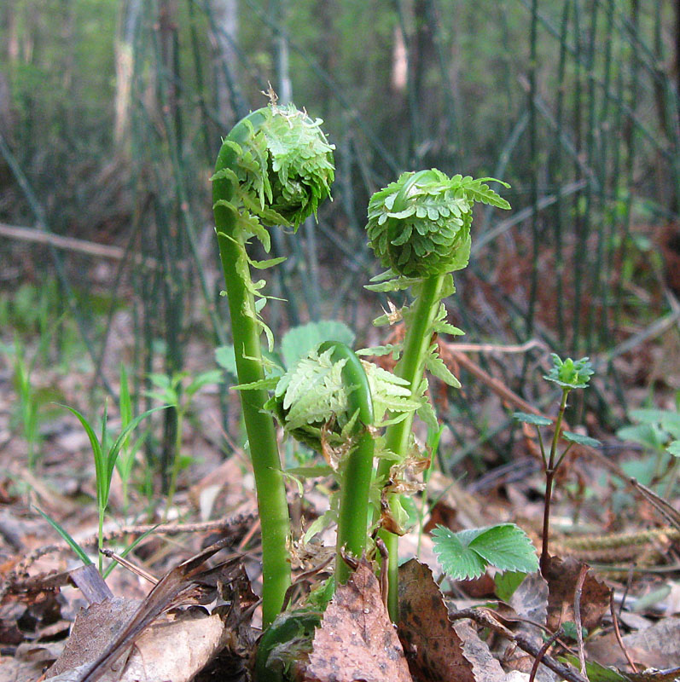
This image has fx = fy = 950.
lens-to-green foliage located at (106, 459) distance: 14.4 in
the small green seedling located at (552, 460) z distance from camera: 14.5 in
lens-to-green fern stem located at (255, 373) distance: 12.1 in
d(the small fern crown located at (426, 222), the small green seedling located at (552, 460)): 4.9 in
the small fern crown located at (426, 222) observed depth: 11.6 in
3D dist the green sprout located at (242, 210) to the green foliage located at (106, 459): 4.6 in
